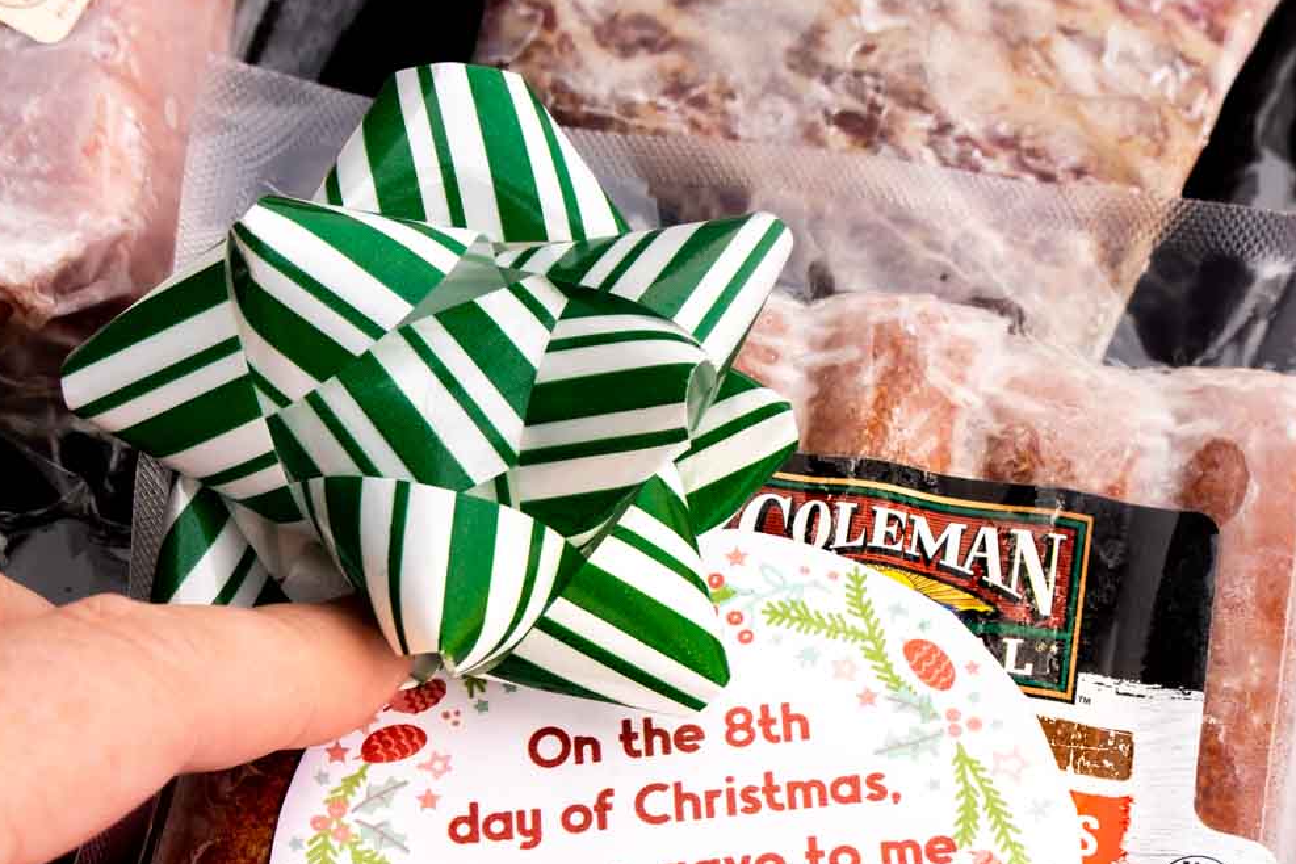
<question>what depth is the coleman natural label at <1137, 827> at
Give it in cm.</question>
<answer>Roughly 25.1 cm from the viewpoint.</answer>
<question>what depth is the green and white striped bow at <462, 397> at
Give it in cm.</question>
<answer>Roughly 22.6 cm from the viewpoint.</answer>
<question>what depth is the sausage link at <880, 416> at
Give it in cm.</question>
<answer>Roughly 25.9 cm from the viewpoint.</answer>
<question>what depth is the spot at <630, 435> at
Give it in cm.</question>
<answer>Roughly 22.7 cm from the viewpoint.</answer>
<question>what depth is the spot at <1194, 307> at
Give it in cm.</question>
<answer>Roughly 28.5 cm from the viewpoint.</answer>
